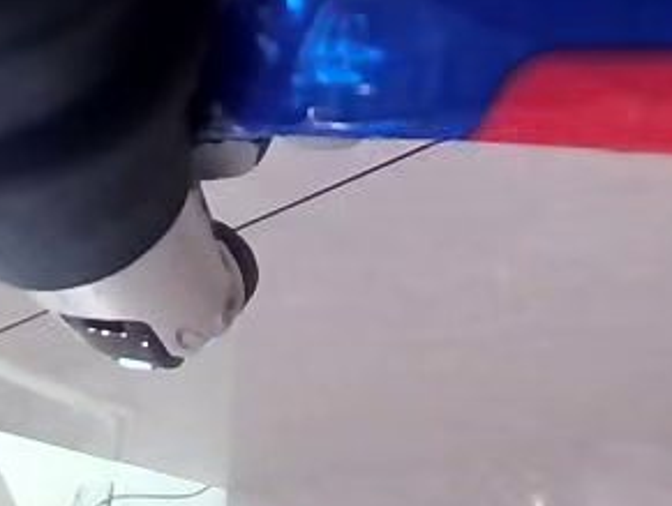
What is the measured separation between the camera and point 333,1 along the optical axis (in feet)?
0.28

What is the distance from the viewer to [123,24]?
0.07m

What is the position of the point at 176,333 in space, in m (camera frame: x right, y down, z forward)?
(-0.028, 0.014, 0.118)

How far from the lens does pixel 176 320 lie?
11.3 cm

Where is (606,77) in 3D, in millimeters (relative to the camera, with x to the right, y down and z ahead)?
(32, -21, 89)

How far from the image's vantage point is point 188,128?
8.3 cm

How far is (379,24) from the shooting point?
0.09 metres

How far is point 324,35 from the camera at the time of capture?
87 mm

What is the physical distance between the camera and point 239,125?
0.08 meters

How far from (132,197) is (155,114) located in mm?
12

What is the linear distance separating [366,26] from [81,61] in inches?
1.51

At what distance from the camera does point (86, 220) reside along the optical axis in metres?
0.08

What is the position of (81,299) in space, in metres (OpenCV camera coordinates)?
(-0.038, 0.007, 0.100)

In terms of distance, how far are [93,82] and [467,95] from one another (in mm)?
48

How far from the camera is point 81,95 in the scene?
67 mm
